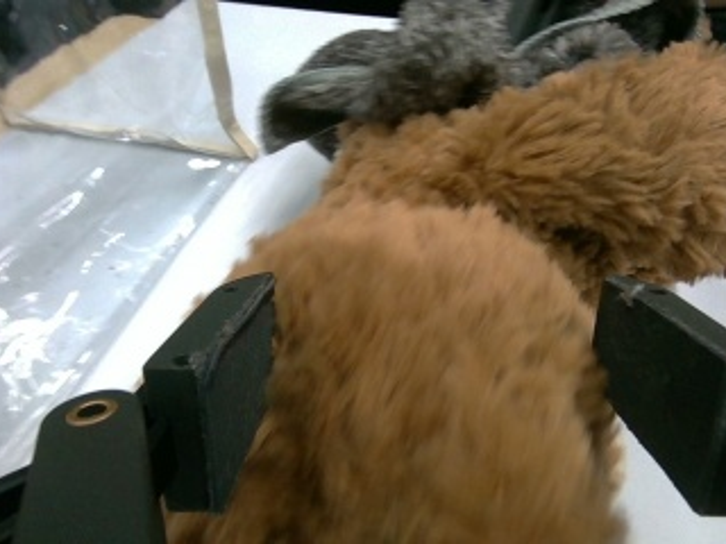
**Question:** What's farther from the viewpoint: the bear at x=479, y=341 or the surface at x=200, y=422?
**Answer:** I think the bear at x=479, y=341.

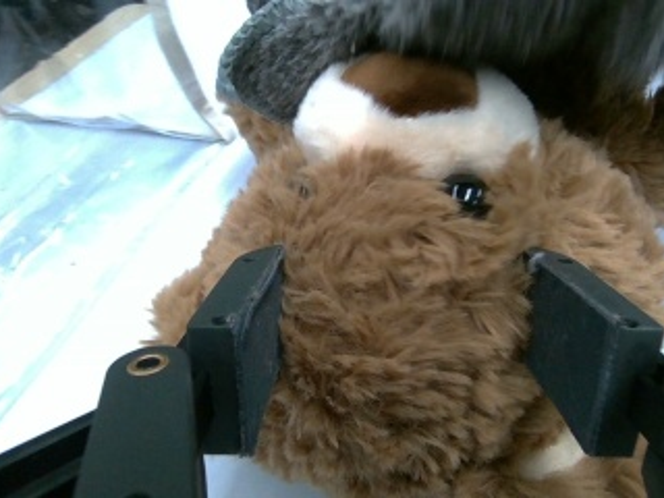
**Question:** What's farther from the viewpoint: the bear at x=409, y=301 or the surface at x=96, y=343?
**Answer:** I think the surface at x=96, y=343.

